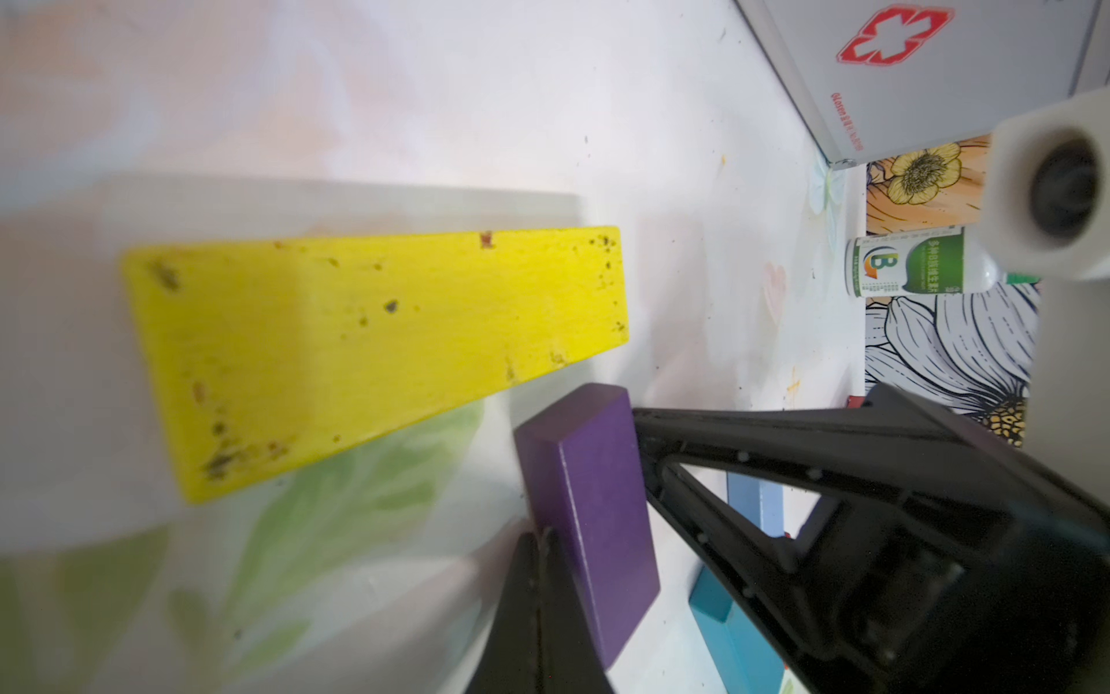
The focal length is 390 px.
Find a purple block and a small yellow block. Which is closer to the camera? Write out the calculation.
Purple block: pixel (576, 444), depth ≈ 9.1 cm
Small yellow block: pixel (314, 343), depth ≈ 5.4 cm
Depths: 5.4 < 9.1
Closer: small yellow block
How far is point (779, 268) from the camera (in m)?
0.226
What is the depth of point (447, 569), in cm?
8.5
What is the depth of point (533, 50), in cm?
9.7
